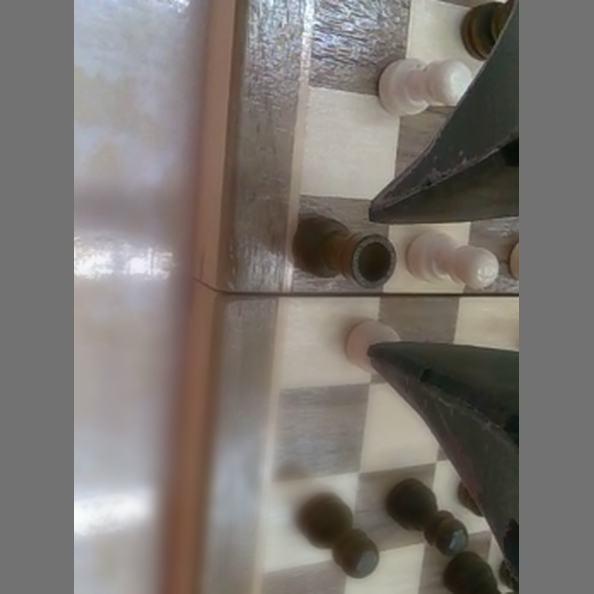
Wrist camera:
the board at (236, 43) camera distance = 17.2 cm
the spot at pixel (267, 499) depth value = 20.3 cm
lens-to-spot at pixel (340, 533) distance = 19.8 cm
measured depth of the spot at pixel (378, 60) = 18.8 cm
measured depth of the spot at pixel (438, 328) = 21.7 cm
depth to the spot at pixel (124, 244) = 19.4 cm
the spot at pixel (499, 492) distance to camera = 7.9 cm
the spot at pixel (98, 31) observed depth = 17.9 cm
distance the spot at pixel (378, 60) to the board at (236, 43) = 4.2 cm
